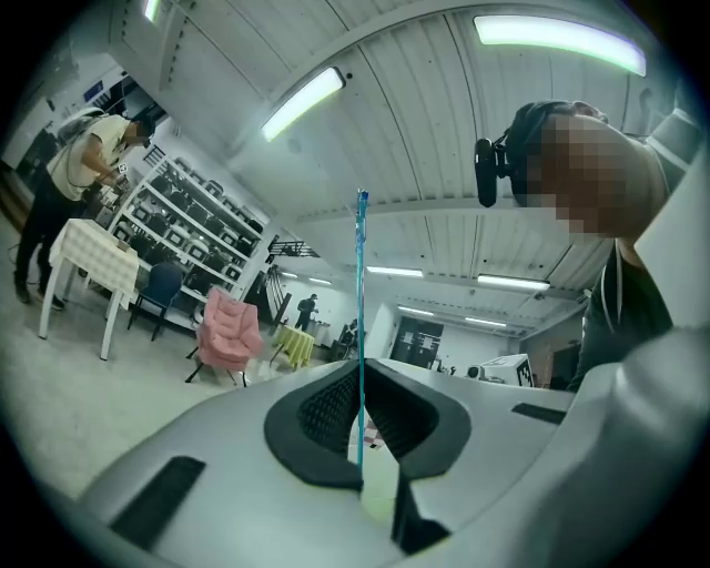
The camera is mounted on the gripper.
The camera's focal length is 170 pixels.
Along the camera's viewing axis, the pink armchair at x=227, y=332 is one hundred fifty-two centimetres out.
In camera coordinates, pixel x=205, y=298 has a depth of one hundred ninety centimetres.
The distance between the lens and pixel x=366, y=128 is one hundred forty centimetres.
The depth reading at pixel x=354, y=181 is two hundred sixteen centimetres.
